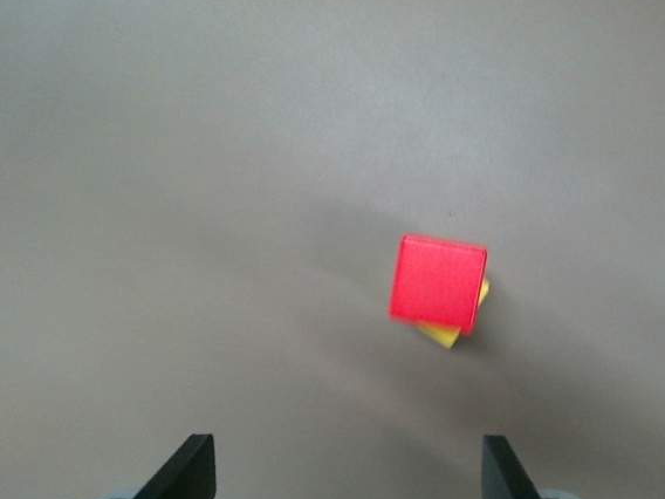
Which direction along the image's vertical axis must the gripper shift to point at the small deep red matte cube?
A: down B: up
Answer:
B
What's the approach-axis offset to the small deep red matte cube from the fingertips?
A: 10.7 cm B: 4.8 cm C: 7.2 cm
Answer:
A
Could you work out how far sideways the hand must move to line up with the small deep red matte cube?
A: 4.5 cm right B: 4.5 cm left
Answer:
A
